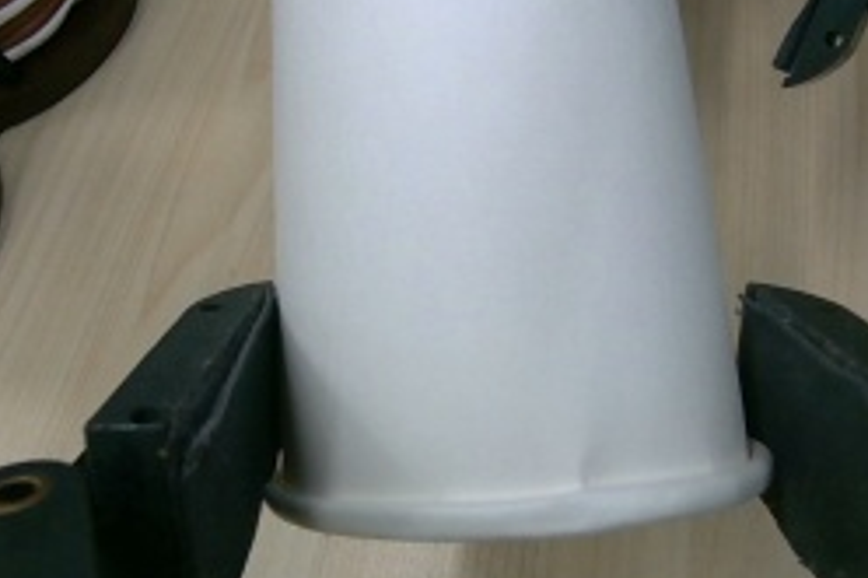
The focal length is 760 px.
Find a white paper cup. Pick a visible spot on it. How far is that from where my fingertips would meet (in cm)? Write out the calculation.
Where the fingertips would meet: at (512, 331), depth ≈ 11.4 cm
White paper cup: at (516, 404), depth ≈ 7.4 cm
Ahead = object depth - fingertip depth = 7.4 - 11.4 = -4.0 cm
Right of the fingertips ≈ -0.3 cm
Down from the fingertips ≈ 0.4 cm
Distance = √(ahead² + right² + down²) = √((-4.0)² + (-0.3)² + 0.4²) = 4.0 cm
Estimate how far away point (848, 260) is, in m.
0.180
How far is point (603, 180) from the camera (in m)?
0.077
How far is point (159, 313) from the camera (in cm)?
21.4
